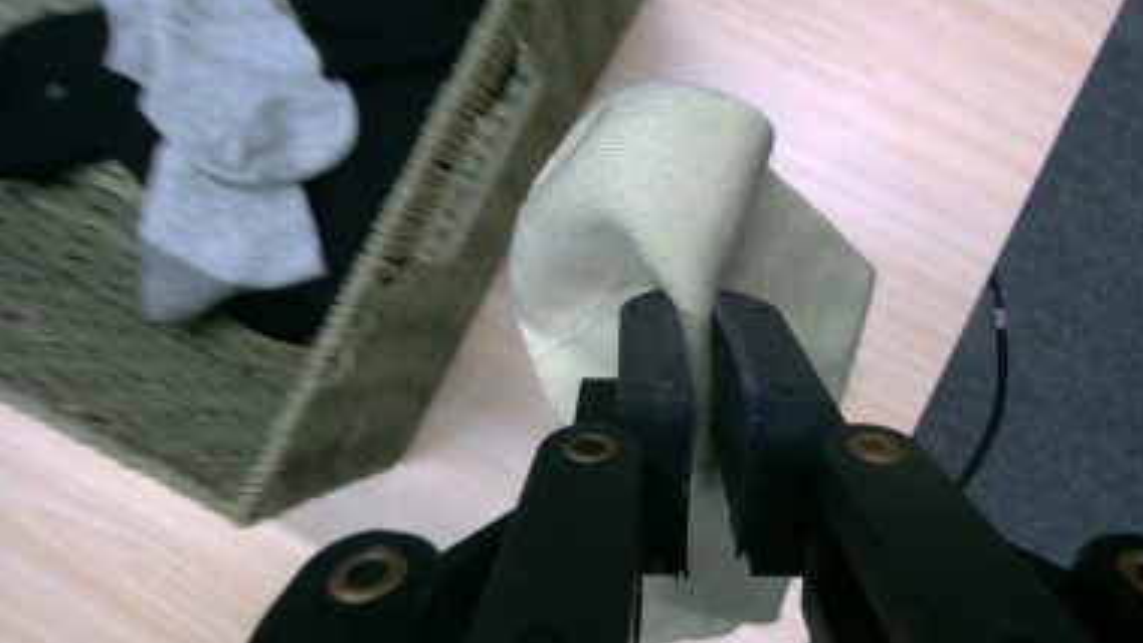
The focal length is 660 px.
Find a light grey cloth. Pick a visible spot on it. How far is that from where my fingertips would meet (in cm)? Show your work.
Where the fingertips would meet: at (687, 342), depth ≈ 11.2 cm
Light grey cloth: at (242, 104), depth ≈ 28.3 cm
Ahead = object depth − fingertip depth = 28.3 − 11.2 = 17.1 cm
Right of the fingertips ≈ -17.9 cm
Down from the fingertips ≈ -9.3 cm
Straight-line distance = √(ahead² + right² + down²) = √(17.1² + (-17.9)² + (-9.3)²) = 26.4 cm
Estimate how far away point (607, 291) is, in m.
0.139
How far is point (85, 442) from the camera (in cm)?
18.4
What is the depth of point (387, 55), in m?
0.295
